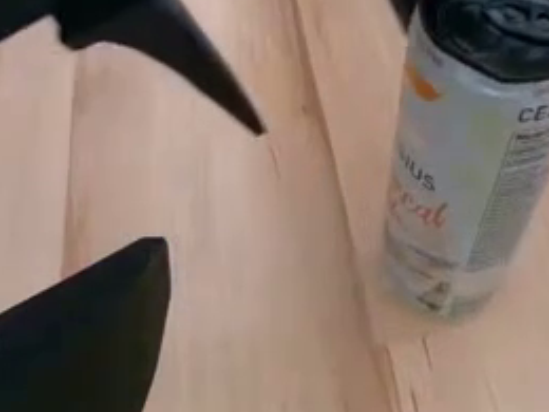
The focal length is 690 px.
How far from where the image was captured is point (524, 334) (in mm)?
302

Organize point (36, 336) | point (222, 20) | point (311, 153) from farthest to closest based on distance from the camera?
1. point (222, 20)
2. point (311, 153)
3. point (36, 336)

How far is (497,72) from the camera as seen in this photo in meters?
0.183

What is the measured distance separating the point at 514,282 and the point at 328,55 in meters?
0.172

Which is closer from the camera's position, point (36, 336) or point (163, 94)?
point (36, 336)

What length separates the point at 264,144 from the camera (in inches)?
14.54

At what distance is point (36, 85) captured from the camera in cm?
40.5

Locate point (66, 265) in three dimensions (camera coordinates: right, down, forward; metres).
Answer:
(-0.099, 0.028, 0.339)

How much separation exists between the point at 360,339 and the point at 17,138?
0.710 feet

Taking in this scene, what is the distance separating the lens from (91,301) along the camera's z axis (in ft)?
0.274

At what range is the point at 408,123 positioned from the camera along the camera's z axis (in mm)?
222

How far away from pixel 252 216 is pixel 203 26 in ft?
0.474

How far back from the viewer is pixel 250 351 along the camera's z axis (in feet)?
1.011

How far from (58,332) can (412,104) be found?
160 millimetres

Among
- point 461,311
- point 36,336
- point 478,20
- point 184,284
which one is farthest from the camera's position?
point 184,284

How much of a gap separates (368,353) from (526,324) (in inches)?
2.87

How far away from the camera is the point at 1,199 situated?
362mm

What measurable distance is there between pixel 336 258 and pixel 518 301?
8.6 centimetres

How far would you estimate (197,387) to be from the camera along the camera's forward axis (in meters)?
0.301

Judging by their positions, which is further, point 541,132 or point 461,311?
point 461,311

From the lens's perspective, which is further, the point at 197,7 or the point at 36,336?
the point at 197,7

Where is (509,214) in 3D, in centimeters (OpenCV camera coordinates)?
(8.3, 0.3, 23.5)

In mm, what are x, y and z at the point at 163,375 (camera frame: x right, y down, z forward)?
(-47, 72, 306)
